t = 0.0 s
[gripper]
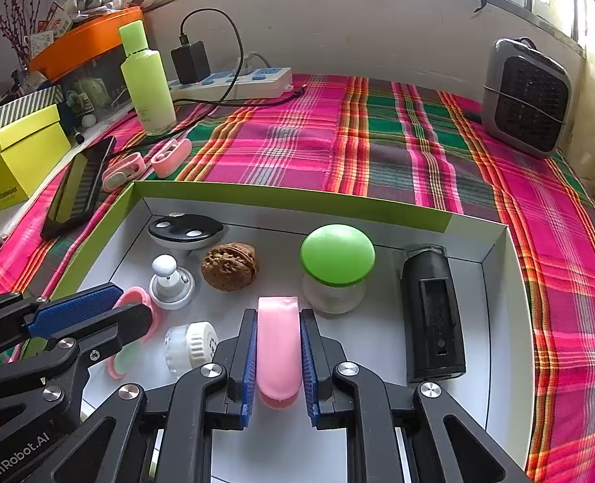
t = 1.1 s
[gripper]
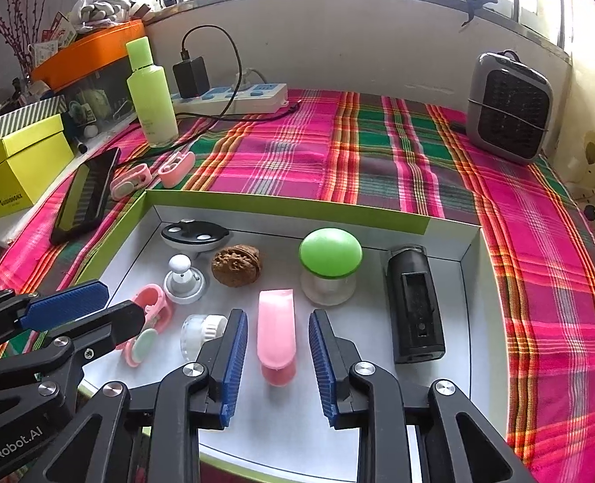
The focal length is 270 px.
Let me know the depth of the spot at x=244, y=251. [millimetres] About 150mm.
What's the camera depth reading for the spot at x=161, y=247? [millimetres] It's 186mm away.
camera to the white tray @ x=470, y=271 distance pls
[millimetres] About 147mm from the camera.
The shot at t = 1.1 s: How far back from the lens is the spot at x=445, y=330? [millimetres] Roughly 135mm.
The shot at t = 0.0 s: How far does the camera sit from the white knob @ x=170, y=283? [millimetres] I'd estimate 126mm.
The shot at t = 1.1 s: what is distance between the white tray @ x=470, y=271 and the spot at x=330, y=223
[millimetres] It's about 97mm.
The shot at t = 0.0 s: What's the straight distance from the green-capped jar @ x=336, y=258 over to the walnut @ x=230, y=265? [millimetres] It comes to 50mm.
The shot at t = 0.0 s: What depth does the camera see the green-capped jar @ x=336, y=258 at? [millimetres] It's 115mm away.
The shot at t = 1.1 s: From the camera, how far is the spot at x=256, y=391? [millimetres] It's 120mm away.
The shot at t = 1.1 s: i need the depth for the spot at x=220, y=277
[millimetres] Approximately 150mm.
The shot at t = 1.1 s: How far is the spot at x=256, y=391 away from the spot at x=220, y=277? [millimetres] My estimate is 68mm.
